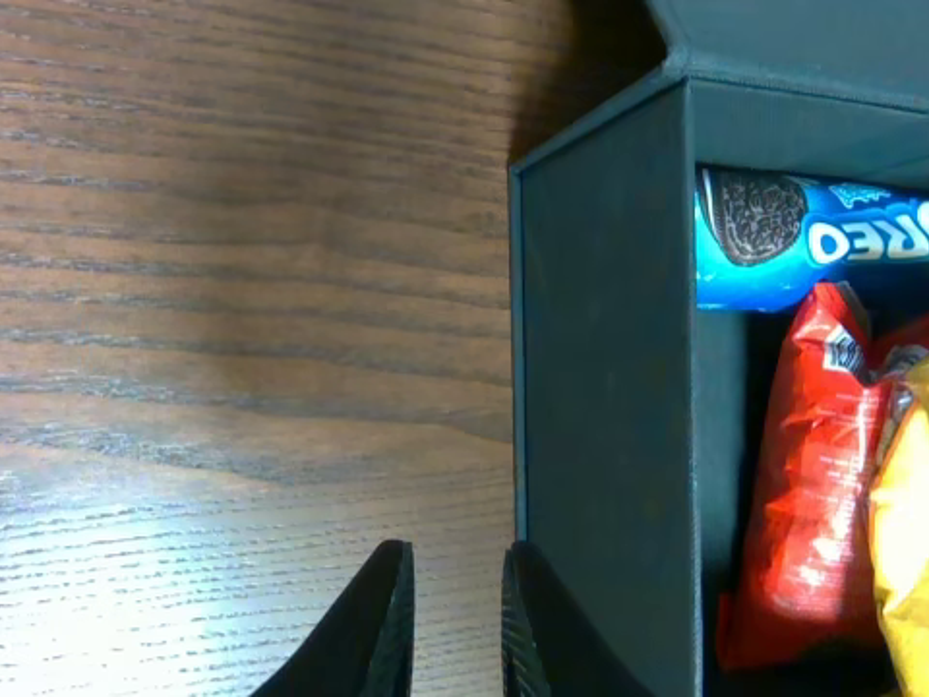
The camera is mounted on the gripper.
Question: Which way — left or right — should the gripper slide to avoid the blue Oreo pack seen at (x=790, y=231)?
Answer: Left.

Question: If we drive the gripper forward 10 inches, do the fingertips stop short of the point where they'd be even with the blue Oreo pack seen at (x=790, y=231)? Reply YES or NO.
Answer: NO.

